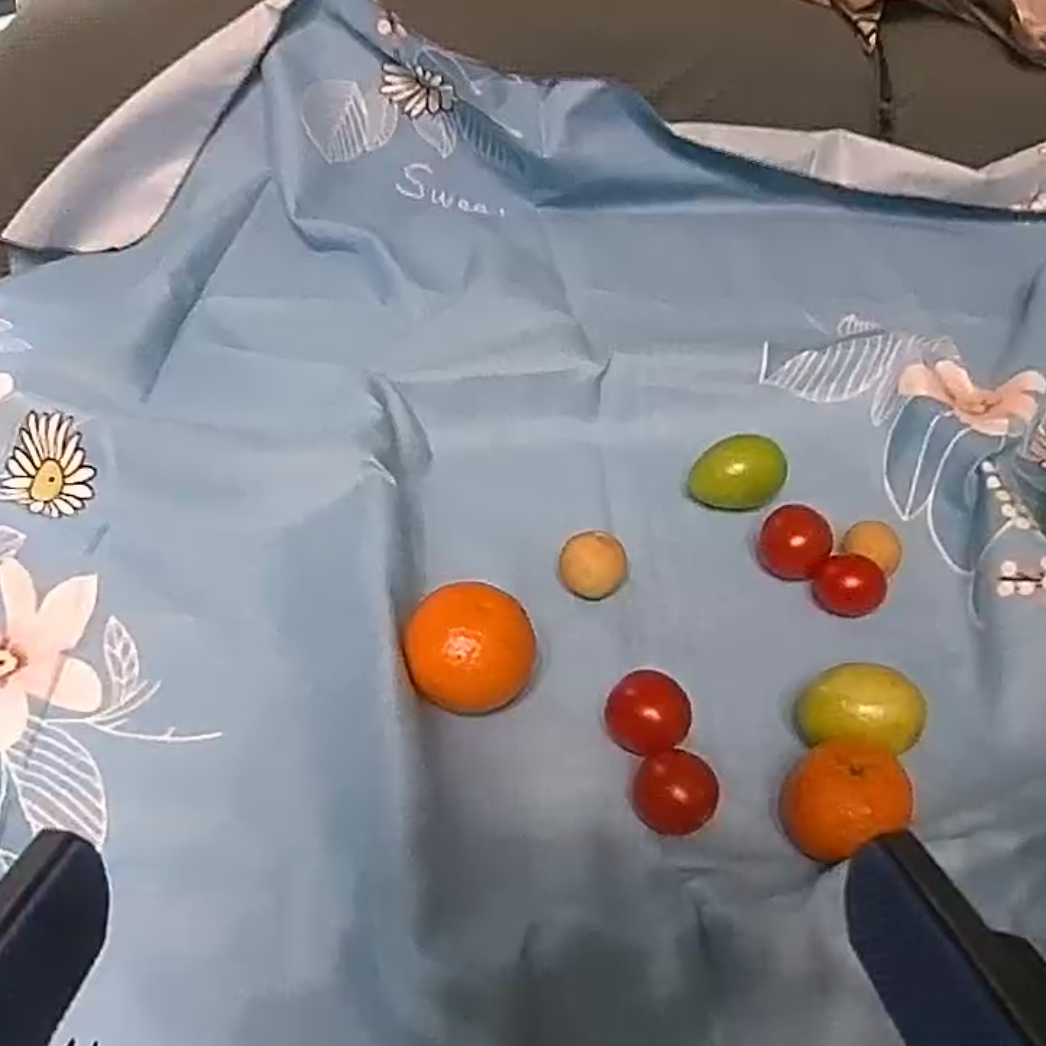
Say the green fruit located at (745,468) is blown leftward. Does it drift toward the middle or the edge of the image? Answer in JSON. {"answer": "the middle"}
Suppose the camera were aimed squarely at the orange fruit located at (465,637). Which way, left or right, should it pan to center the red tomato located at (648,715)? Answer in JSON. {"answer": "right"}
In top-left-origin pixel coordinates, would checking whether the y of the red tomato located at (648,715) exceeds the y of the green fruit located at (745,468) return true? Answer in JSON. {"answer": "yes"}
Suppose a detector swapped the horizontal pixel positions of the orange fruit located at (465,637) and the red tomato located at (648,715), with x growing rightward. Would the x-value it gives the red tomato located at (648,715) be too large or too small? Answer in JSON. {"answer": "too small"}
